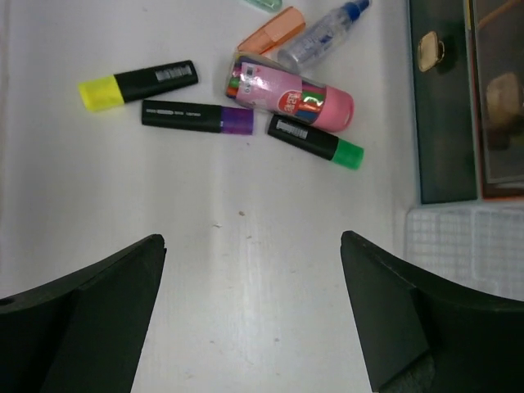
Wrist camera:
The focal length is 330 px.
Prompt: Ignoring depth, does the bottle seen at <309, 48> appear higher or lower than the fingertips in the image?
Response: The bottle seen at <309, 48> is higher in the image.

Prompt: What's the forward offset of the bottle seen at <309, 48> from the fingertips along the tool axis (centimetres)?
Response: That'd be 24.2 cm.

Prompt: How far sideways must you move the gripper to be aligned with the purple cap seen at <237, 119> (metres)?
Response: Should be 0.019 m to the left.

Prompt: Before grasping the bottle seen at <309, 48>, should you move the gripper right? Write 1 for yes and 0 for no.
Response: 1

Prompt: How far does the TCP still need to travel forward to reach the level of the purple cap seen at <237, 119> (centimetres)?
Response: 17.6 cm ahead.

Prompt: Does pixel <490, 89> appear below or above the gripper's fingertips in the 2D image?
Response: In the 2D image, pixel <490, 89> is above the gripper's fingertips.

